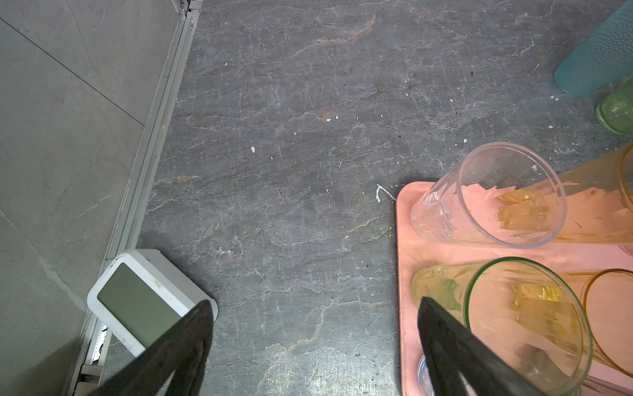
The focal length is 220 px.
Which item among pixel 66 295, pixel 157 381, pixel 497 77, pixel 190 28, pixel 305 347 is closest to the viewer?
pixel 157 381

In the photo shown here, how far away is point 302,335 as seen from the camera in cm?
28.2

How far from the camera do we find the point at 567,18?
40.4 centimetres

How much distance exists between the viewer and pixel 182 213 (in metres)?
0.330

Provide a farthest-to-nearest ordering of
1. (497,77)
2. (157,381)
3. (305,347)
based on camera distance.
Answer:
1. (497,77)
2. (305,347)
3. (157,381)

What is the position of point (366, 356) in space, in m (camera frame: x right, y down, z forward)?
(0.062, 0.195, 0.274)

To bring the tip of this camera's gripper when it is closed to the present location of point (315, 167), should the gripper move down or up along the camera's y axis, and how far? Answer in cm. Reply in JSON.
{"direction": "up", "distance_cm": 8.0}

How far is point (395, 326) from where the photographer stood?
28.2cm

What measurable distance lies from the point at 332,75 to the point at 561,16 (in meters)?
0.437

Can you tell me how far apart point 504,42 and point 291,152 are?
422mm

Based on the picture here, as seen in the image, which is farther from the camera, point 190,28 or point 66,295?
point 190,28

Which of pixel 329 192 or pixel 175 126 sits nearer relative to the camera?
pixel 329 192

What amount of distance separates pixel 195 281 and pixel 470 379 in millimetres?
326

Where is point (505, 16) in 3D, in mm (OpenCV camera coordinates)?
(350, -295, 409)

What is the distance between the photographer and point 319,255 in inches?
12.09

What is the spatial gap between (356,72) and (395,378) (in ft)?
1.378

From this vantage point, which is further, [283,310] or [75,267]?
[75,267]

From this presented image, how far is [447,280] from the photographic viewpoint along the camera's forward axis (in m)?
0.203

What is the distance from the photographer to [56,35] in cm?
28.1

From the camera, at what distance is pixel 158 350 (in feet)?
0.216

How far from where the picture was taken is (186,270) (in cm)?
30.8

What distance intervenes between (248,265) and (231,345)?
0.300ft

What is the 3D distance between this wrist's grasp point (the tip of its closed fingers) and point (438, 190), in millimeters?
177

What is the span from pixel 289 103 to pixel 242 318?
0.308m

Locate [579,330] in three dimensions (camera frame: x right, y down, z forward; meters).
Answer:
(0.183, 0.093, 0.154)

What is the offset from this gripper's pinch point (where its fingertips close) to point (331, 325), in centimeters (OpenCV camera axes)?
(2.0, 11.4, 19.0)

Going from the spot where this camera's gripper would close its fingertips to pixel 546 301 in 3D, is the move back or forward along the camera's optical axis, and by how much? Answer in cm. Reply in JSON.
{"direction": "forward", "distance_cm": 8.1}
